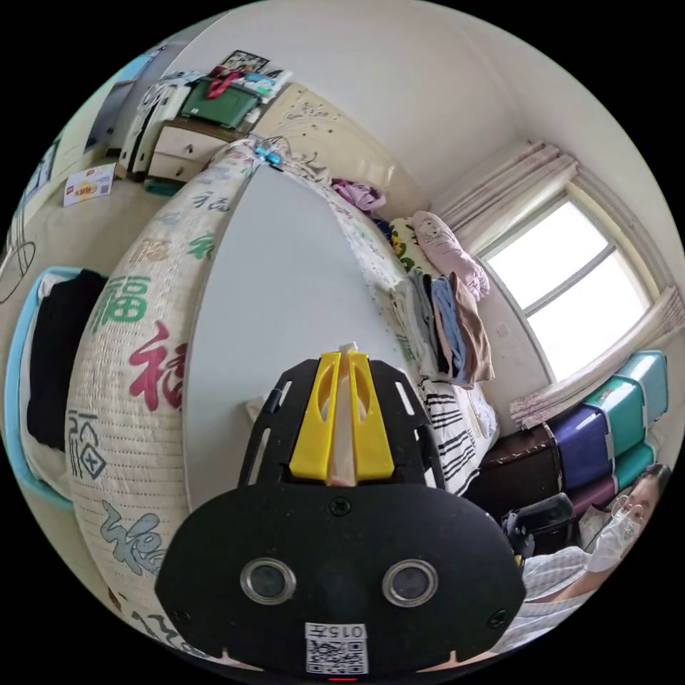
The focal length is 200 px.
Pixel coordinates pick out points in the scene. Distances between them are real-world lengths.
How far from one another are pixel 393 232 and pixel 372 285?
117.5 cm

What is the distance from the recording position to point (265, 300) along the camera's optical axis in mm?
323

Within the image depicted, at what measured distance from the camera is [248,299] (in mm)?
300

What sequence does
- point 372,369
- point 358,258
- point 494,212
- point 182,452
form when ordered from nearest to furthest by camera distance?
point 372,369
point 182,452
point 358,258
point 494,212

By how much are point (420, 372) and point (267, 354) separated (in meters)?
0.488

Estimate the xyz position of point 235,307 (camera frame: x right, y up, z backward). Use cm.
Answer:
(-16.9, 6.3, -27.4)

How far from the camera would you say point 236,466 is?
0.170m

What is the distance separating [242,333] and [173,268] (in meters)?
0.177

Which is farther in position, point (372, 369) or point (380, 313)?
point (380, 313)

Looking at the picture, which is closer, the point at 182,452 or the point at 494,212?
the point at 182,452

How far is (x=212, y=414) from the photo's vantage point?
0.601 feet

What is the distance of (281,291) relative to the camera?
0.363m

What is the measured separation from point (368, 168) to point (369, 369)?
87.15 inches

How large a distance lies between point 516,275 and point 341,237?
6.282ft

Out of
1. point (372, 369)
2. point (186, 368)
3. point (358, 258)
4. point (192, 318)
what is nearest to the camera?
point (372, 369)

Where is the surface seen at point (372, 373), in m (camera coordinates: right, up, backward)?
(0.014, -0.013, -0.103)

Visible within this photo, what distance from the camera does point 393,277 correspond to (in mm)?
1002

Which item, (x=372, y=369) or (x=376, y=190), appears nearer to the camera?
(x=372, y=369)

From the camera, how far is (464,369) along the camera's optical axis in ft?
1.950

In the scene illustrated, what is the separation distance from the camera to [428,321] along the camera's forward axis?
0.684m

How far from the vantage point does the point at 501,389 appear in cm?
137.1

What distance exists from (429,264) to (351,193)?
928 millimetres

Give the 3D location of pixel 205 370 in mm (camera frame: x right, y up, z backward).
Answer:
(-166, -26, -202)
